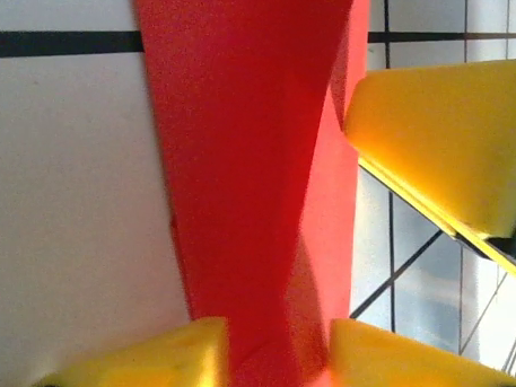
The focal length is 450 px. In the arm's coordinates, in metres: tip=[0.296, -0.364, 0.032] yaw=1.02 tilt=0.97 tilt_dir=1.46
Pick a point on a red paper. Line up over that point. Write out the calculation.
Red paper: pixel (255, 27)
Where the gripper would land: (210, 315)
Offset right in the picture ≈ 0.014 m
Offset up in the picture ≈ 0.069 m
Picture right, in the arm's axes = (cos(yaw), sin(yaw)) = (cos(1.02), sin(1.02)) = (0.523, 0.852)
Picture up, in the arm's axes = (-sin(yaw), cos(yaw)) = (-0.852, 0.523)
Move = offset right × picture right + offset up × picture up = 0.014 × (0.523, 0.852) + 0.069 × (-0.852, 0.523) = (-0.051, 0.048) m
New position = tip + move = (0.296, -0.364) + (-0.051, 0.048) = (0.245, -0.316) m
Distance to move = √((-0.051)² + 0.048²) = 0.070 m
Already lined up (within 0.02 m)? 0.070 ≥ 0.02, so no
